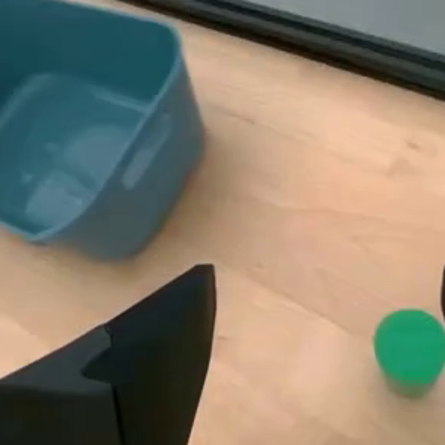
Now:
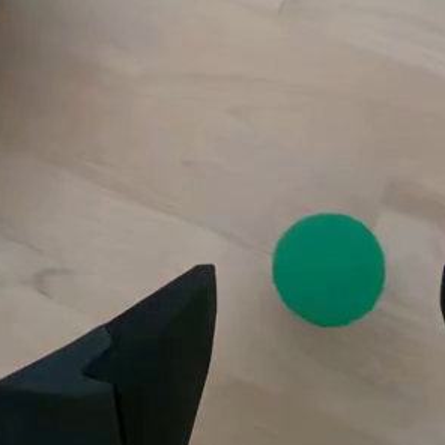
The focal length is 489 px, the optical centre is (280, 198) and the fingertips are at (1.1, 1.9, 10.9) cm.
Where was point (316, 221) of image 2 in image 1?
[401, 314]
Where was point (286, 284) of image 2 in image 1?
[381, 360]
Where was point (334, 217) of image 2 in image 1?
[413, 311]
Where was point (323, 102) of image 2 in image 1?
[419, 236]
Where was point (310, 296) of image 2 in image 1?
[395, 367]
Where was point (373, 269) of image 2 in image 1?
[440, 347]
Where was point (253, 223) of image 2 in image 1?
[360, 318]
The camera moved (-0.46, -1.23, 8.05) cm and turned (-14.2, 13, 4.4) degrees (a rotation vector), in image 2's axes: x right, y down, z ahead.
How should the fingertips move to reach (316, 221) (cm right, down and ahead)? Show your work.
Same point in image 1: (401, 314)
Lens distortion: small
Corrected for the turn = (401, 314) rotated by (14.2, -13, -4.4) degrees = (289, 184)
Parallax in y = 184 - 221 = -37 px
Pixels from centre = 184 - 198 = -14 px
Depth = (focal length * move down - pixels from centre * move ahead) / parallax = (489 * (-1.23) - (-14) * 8.05) / (-37) = (-601.47 - (-112.7)) / (-37) = -488.77 / (-37) = 13.2 cm
Right of the camera = (x - centre x) * depth / focal length = (316 - 280) * 13.2 / 489 = 1.0 cm
Down from the camera = (y - centre y) * depth / focal length = (221 - 198) * 13.2 / 489 = 0.6 cm
Offset = (right, down, depth) - fingertips = (1.0, 0.6, 13.2) - (1.1, 1.9, 10.9) = (-0.1, -1.3, 2.3) cm
Is that point where the fingertips would close? no
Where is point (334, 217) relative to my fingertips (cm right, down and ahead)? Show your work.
Same point in image 1: (413, 311)
Lens distortion: small
Corrected for the turn = (413, 311) rotated by (14.2, -13, -4.4) degrees = (300, 180)
Parallax in y = 180 - 217 = -37 px
Pixels from centre = 180 - 198 = -18 px
Depth = (focal length * move down - pixels from centre * move ahead) / parallax = (489 * (-1.23) - (-18) * 8.05) / (-37) = (-601.47 - (-144.9)) / (-37) = -456.57 / (-37) = 12.3 cm
Right of the camera = (x - centre x) * depth / focal length = (334 - 280) * 12.3 / 489 = 1.4 cm
Down from the camera = (y - centre y) * depth / focal length = (217 - 198) * 12.3 / 489 = 0.5 cm
Offset = (right, down, depth) - fingertips = (1.4, 0.5, 12.3) - (1.1, 1.9, 10.9) = (0.3, -1.4, 1.4) cm
Is that point where the fingertips would close? no
